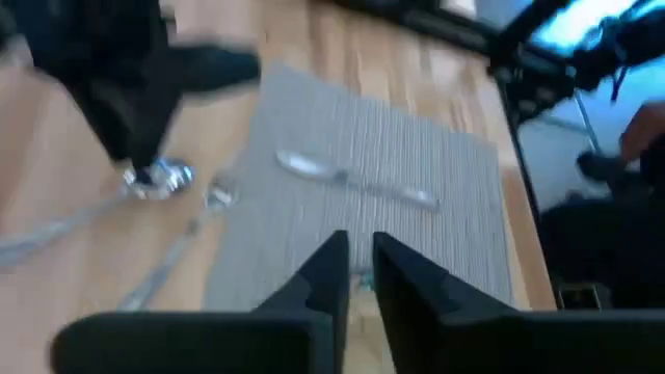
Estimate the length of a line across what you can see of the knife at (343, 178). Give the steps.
Real size ≈ 21.5 cm
Edge pixels: (277, 158), (439, 207)
Size in the image = √((439 - 277)² + (207 - 158)²) = 169 px
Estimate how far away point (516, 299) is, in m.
0.426
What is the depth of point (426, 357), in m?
0.065
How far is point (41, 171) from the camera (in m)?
0.283
